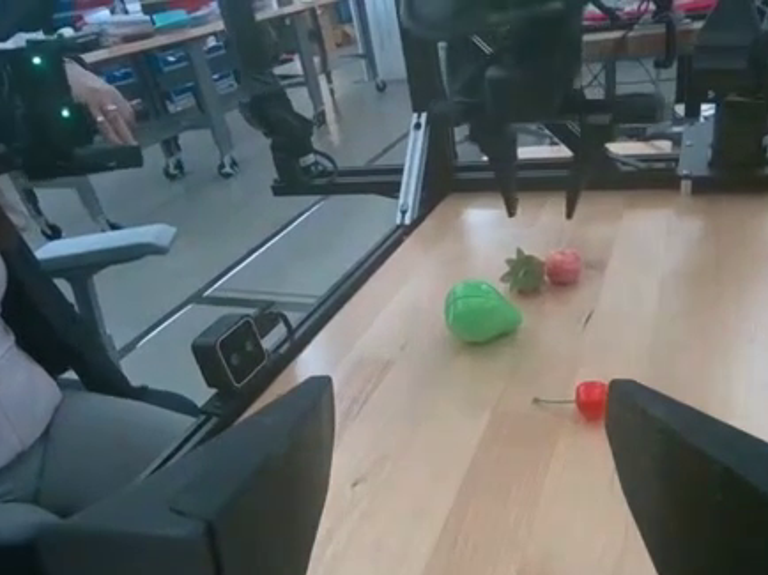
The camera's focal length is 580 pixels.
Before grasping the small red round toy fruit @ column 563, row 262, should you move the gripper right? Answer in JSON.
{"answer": true}
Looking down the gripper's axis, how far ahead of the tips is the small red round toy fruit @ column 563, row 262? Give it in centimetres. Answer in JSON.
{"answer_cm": 40.7}
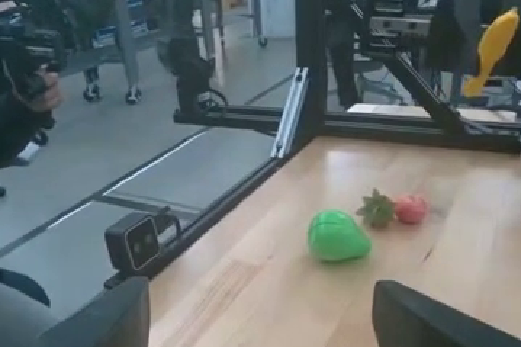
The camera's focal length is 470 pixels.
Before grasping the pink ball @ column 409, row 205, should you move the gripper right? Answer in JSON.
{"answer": true}
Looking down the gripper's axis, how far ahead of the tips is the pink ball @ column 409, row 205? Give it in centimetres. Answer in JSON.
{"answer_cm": 38.6}
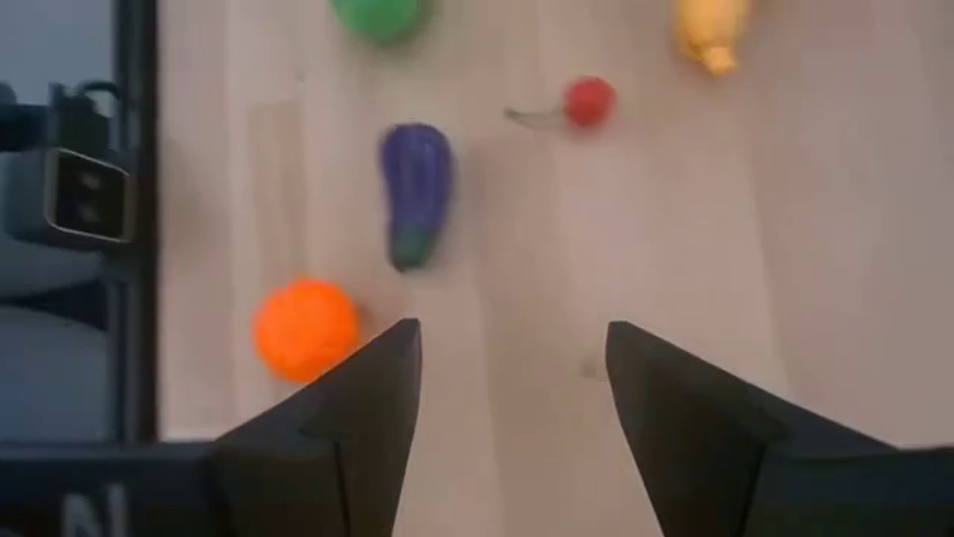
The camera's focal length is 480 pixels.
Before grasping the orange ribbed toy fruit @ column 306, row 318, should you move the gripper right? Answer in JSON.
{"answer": false}
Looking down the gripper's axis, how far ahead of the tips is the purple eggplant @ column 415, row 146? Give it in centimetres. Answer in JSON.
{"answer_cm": 14.4}
